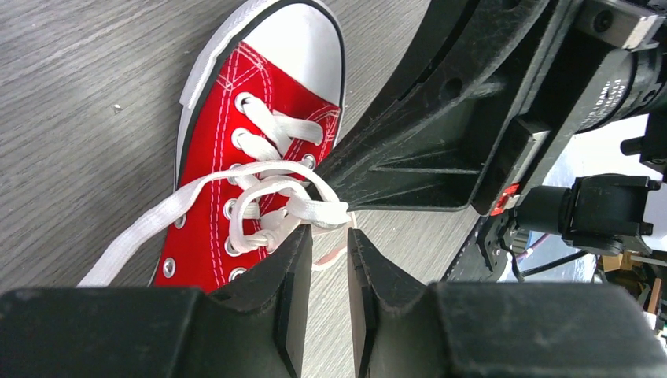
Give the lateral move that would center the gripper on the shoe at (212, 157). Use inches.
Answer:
left 1.9 inches
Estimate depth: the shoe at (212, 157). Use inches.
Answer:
5.7 inches
